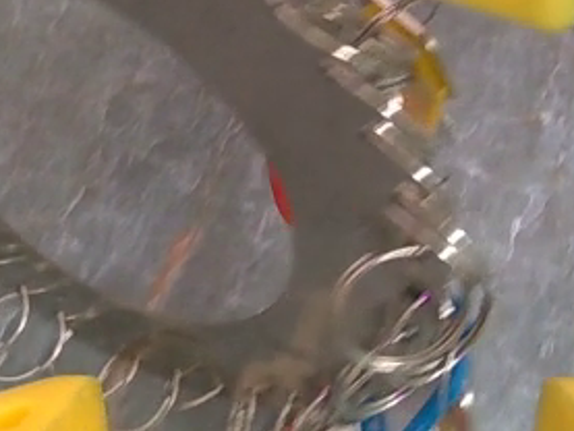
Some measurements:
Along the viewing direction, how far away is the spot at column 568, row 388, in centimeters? Around 8.8 centimeters.
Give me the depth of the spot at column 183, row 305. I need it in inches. It's 8.7 inches away.
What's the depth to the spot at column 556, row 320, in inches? The spot at column 556, row 320 sits about 9.2 inches away.
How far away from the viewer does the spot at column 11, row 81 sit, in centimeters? Estimated at 24.3 centimeters.
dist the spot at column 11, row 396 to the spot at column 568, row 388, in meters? Looks like 0.059 meters.
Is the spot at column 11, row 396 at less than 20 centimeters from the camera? yes
